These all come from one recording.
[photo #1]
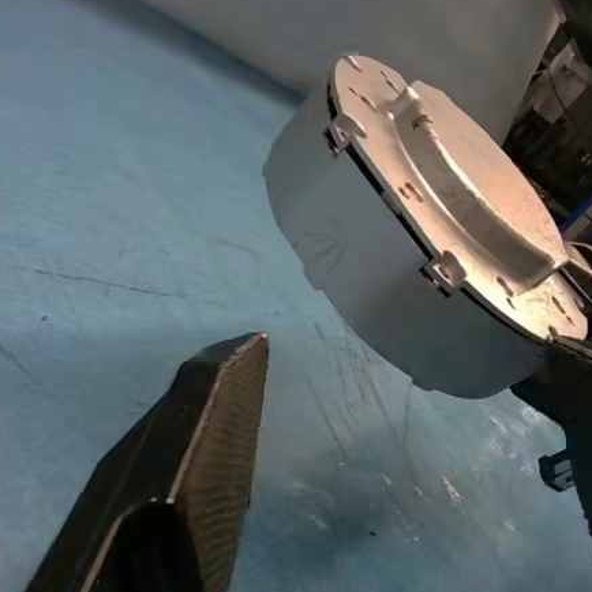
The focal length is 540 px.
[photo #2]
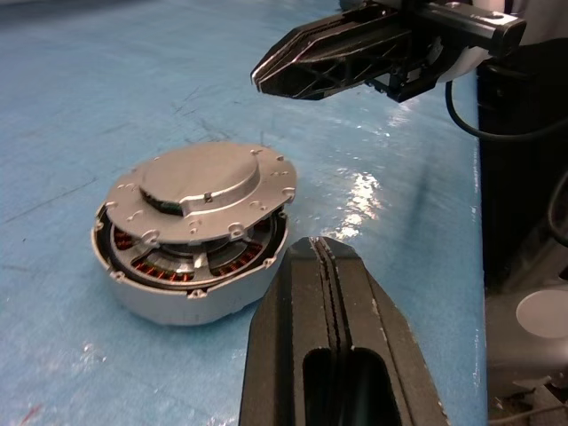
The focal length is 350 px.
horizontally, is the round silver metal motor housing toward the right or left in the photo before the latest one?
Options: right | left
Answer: right
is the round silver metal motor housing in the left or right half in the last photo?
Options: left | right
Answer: left
